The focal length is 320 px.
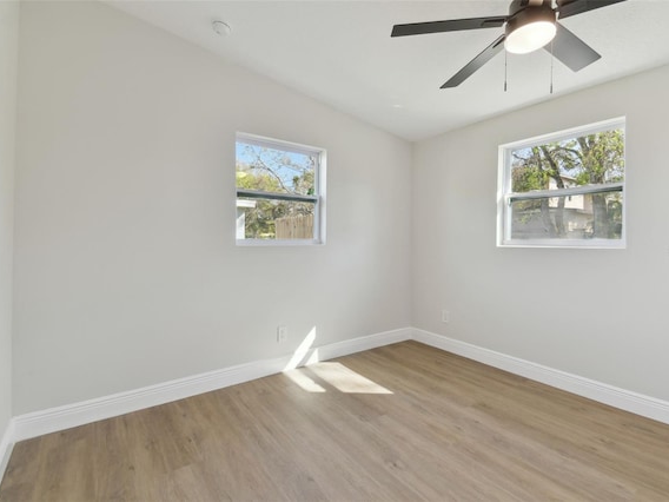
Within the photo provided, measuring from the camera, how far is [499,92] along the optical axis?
2636 millimetres

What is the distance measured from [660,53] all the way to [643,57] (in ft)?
0.25

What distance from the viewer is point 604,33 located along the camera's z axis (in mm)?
1904

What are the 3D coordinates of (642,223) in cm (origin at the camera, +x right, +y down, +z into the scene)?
(217, -20, 226)

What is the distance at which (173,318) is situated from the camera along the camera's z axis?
8.01 ft

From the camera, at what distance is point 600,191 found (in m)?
2.53

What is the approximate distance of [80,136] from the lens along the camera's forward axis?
210 centimetres

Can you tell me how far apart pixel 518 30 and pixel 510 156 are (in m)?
1.91

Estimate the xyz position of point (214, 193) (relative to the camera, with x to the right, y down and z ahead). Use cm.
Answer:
(-98, -47, 261)

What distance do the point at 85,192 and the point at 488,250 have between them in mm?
3390

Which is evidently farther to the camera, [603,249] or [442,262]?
[442,262]

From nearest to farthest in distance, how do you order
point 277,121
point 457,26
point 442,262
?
point 457,26 → point 277,121 → point 442,262

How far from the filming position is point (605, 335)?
7.98 feet

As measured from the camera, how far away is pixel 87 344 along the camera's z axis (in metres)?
2.14

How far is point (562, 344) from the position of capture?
2.67 m

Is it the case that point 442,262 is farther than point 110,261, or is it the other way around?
point 442,262

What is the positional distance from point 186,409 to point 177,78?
2474 mm

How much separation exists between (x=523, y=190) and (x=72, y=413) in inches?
157

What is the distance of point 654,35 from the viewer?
1894 millimetres

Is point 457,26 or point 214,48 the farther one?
point 214,48

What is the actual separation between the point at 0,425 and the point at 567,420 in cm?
343

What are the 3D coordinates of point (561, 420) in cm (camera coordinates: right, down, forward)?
(155, 116, 219)

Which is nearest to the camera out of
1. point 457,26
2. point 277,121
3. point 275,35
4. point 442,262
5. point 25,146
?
point 457,26
